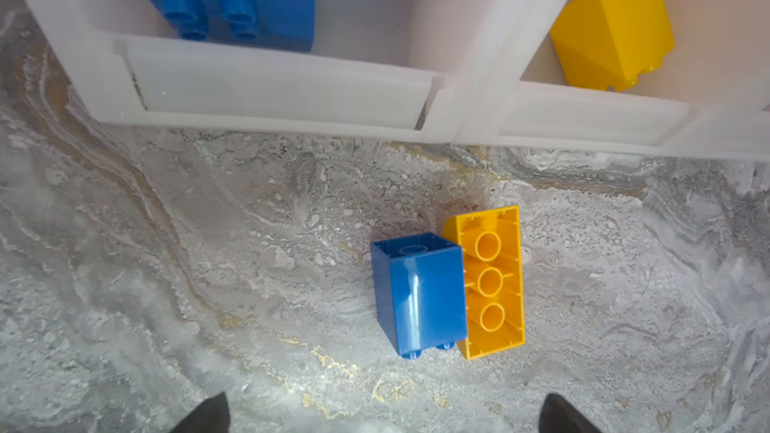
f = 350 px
Relative to the yellow brick at 491,284, the gripper is on the left.
With respect to the fingertips, the blue brick at 420,294 shows up on the right side of the frame.
